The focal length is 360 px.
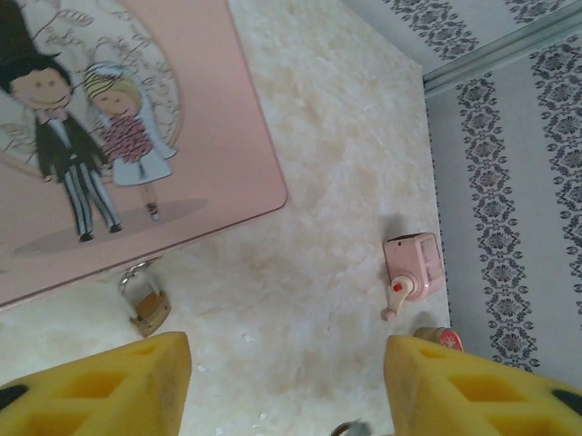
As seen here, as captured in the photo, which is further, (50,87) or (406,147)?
(406,147)

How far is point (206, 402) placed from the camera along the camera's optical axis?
0.966 ft

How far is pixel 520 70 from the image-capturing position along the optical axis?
0.661m

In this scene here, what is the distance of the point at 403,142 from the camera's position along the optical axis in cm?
61.5

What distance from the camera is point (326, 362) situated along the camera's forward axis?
39.7 cm

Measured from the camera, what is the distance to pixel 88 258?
17.6cm

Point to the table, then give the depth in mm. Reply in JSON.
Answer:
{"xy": [318, 228], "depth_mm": 428}

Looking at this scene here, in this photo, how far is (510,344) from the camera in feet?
2.010

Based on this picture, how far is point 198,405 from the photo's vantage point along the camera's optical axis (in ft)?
0.948

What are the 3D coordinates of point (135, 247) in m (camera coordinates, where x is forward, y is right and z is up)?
(0.193, -0.081, -0.014)

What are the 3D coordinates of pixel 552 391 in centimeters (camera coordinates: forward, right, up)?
(6.4, 4.8, -3.1)

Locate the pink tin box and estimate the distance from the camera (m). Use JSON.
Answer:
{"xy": [183, 136], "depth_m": 0.224}

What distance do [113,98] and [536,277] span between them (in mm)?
678

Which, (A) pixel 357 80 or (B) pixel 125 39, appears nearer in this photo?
(B) pixel 125 39

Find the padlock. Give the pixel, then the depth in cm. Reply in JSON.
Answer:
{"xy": [147, 308], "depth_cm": 25.3}

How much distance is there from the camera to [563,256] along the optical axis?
57.7 cm

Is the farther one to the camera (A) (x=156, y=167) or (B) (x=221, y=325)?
(B) (x=221, y=325)

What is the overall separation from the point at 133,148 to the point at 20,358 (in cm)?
14.8

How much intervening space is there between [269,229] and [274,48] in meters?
0.221

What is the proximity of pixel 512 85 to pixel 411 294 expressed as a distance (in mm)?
477
